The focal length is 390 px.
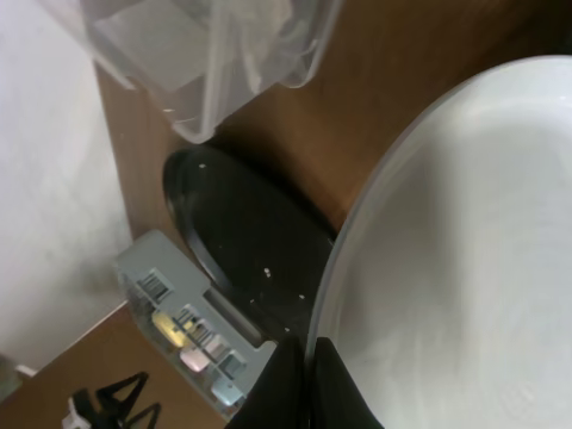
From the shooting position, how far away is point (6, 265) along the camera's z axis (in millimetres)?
692

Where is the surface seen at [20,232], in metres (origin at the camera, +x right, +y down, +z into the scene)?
(-0.442, 0.031, 0.664)

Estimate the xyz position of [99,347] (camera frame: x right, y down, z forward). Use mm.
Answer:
(-547, 391, 1161)

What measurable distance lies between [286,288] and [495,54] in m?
0.403

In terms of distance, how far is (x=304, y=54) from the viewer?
0.888 feet

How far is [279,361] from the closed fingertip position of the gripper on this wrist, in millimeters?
19

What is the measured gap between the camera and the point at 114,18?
0.275 metres

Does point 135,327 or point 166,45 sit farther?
point 135,327

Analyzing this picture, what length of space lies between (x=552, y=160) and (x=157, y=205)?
656mm

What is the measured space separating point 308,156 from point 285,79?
2.91 inches

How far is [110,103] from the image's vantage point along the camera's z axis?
0.570 metres

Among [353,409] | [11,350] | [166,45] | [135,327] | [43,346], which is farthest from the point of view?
[135,327]

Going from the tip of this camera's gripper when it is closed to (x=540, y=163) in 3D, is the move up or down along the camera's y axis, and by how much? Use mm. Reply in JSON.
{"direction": "up", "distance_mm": 51}

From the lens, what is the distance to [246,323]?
732 millimetres

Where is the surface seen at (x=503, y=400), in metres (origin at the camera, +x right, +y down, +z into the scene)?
(0.067, 0.057, 0.115)

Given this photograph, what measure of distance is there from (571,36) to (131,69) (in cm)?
24.7

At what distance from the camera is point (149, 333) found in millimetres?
1035

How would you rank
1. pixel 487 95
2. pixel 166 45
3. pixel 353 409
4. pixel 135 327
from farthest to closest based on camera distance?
pixel 135 327
pixel 166 45
pixel 487 95
pixel 353 409

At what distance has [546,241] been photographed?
0.122 m

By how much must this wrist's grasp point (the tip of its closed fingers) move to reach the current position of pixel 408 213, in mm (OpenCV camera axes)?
(30, -35, 13)

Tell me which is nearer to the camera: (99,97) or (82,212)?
(99,97)

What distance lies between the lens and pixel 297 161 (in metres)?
0.359

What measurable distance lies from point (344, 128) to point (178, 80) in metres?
0.125

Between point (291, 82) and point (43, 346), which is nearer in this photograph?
point (291, 82)

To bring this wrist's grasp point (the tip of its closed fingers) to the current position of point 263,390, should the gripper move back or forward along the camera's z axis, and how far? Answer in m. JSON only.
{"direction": "back", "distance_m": 0.028}

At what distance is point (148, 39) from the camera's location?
0.273 meters

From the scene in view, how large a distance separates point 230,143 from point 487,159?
13.02 inches
